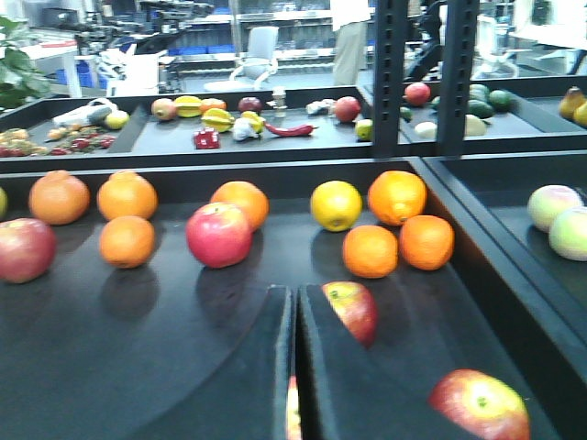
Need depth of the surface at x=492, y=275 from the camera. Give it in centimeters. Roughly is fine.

about 52 centimeters

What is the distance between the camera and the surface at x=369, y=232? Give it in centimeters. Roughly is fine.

about 61 centimeters

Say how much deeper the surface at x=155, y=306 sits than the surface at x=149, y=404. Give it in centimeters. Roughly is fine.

about 15 centimeters

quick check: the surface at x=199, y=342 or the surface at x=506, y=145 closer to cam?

the surface at x=199, y=342

